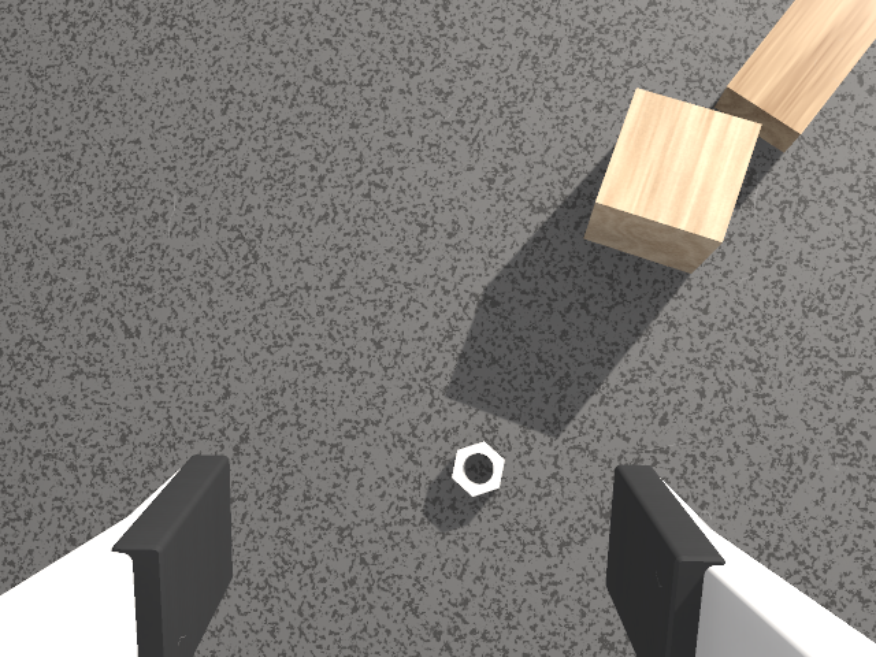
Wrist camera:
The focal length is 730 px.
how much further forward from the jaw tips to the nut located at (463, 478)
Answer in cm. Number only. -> 10.3
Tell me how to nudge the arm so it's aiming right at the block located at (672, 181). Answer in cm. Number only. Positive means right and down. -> [7.5, -6.3]
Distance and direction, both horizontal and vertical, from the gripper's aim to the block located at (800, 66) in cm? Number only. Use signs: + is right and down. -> [12.7, -10.1]
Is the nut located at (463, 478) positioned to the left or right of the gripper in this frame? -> right
